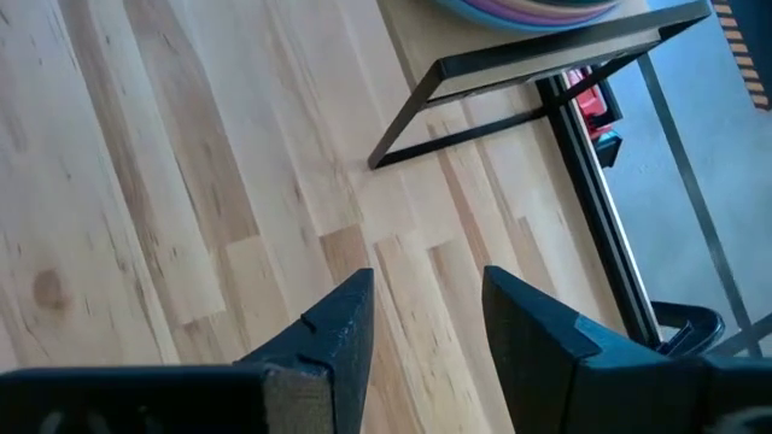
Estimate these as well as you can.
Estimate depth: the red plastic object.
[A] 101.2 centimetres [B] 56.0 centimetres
A
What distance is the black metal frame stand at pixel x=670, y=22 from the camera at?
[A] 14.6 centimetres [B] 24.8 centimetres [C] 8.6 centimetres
B
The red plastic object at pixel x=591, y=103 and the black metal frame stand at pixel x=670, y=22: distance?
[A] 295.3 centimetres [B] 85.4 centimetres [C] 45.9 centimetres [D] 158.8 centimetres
B
